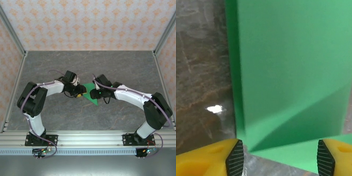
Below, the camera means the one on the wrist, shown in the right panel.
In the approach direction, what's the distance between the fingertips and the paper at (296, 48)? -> around 0.031 m
